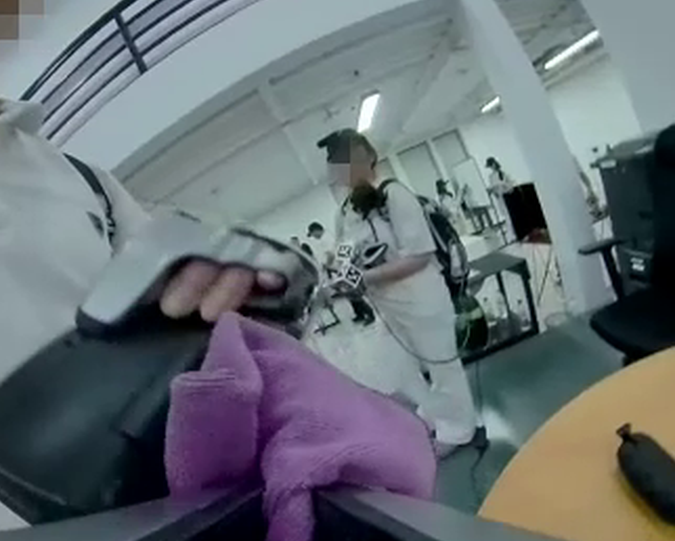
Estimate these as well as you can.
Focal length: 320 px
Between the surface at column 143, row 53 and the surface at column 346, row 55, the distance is 1.6 meters.
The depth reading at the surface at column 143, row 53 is 1.9 meters.
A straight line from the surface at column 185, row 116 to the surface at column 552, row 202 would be 2.5 meters long.
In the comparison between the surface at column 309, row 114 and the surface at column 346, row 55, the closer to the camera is the surface at column 346, row 55.
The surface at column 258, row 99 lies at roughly 2.5 meters from the camera.
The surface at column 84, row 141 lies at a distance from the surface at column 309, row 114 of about 2.2 meters.
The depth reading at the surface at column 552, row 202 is 1.9 meters.
